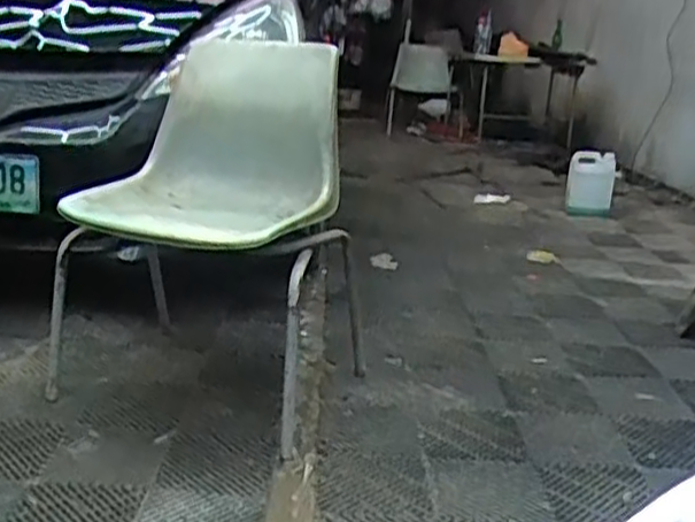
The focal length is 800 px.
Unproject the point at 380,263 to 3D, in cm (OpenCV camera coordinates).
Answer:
(11.1, 1.0, 268.4)

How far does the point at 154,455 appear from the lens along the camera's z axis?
4.743 ft

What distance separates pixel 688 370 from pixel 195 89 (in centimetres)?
134.3

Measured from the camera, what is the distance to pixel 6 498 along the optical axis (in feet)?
4.223

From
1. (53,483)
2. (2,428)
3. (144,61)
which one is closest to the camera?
(53,483)

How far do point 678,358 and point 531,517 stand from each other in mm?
912

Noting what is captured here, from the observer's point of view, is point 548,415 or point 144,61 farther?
point 144,61

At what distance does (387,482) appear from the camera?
1.420m

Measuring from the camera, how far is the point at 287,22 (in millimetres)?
2299

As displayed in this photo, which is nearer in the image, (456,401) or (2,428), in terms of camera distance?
(2,428)

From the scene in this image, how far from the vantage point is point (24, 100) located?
1.904 m

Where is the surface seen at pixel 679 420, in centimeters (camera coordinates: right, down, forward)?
(68.7, 33.0, 169.4)

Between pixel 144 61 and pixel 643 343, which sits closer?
pixel 144 61

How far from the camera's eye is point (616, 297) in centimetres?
252.3

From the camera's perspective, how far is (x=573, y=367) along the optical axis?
1922 millimetres

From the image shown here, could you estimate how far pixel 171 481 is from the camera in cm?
136.9

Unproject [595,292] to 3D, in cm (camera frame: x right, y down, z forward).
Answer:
(78.6, 10.0, 258.0)

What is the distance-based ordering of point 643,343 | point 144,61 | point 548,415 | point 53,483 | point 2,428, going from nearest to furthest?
point 53,483
point 2,428
point 548,415
point 144,61
point 643,343

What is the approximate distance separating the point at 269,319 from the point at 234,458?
1.796 feet

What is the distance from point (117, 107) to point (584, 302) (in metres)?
1.478

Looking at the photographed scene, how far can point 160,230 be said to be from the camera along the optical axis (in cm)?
138.7

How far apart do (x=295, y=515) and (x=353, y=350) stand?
603 millimetres

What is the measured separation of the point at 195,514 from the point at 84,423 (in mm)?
381
